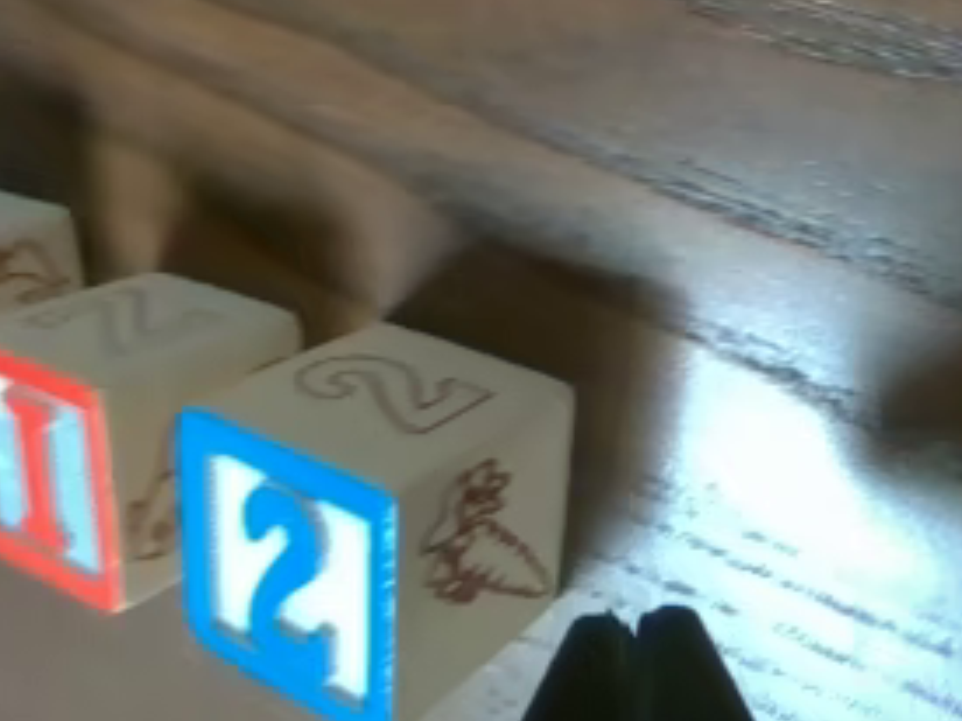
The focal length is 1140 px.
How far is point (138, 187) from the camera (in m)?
0.16
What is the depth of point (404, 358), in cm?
12.7
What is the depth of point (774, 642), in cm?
12.1
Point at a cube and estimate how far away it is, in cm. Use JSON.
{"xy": [82, 369], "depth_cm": 12.6}
